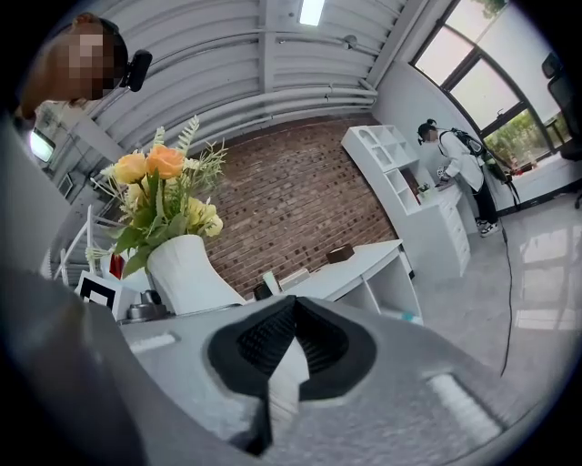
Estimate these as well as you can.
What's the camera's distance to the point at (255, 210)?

132.2 cm

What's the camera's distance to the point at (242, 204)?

131.8 cm

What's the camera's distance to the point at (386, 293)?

105.2 cm

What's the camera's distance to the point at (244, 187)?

135.5 cm

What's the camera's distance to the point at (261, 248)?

126.2 cm

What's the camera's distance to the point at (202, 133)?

117.1 cm

